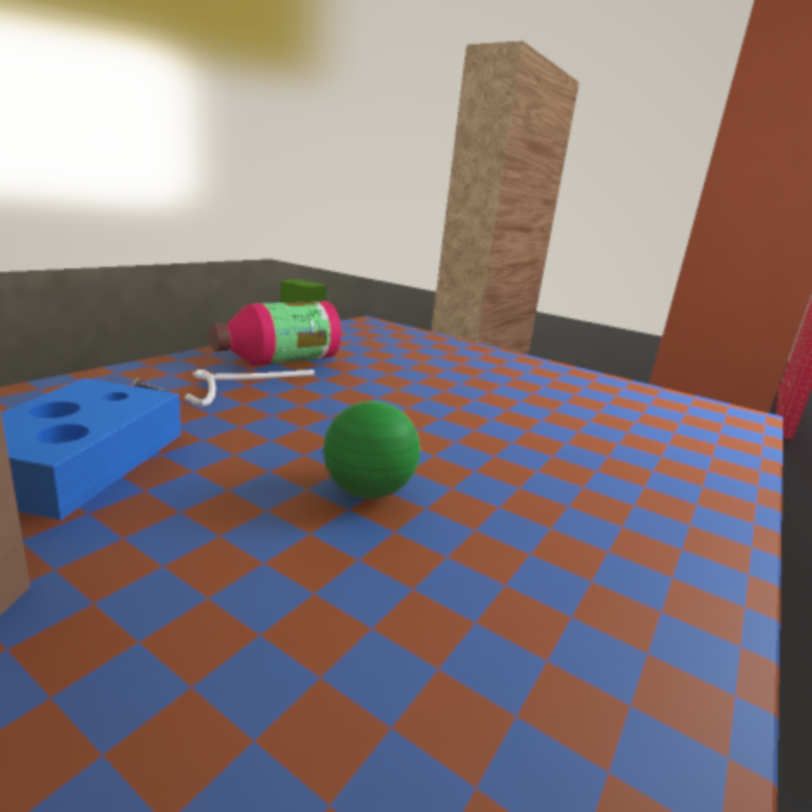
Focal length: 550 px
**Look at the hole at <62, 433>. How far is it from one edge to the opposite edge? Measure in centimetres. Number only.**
3.0

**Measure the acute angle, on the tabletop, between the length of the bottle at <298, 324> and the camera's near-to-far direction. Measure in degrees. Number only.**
50

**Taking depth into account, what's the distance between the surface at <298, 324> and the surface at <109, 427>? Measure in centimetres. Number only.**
28.6

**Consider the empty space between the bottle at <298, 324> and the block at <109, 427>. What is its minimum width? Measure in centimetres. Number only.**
15.7

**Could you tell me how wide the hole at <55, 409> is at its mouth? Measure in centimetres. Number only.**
3.1

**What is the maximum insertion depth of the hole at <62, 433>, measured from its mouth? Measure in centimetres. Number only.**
1.1

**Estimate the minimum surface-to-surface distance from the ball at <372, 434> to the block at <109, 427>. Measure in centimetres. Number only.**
13.2

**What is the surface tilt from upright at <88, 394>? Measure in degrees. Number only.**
90

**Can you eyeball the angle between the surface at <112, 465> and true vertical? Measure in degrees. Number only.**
0

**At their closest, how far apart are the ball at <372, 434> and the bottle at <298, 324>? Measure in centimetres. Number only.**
23.7

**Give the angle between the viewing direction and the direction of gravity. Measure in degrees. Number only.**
69

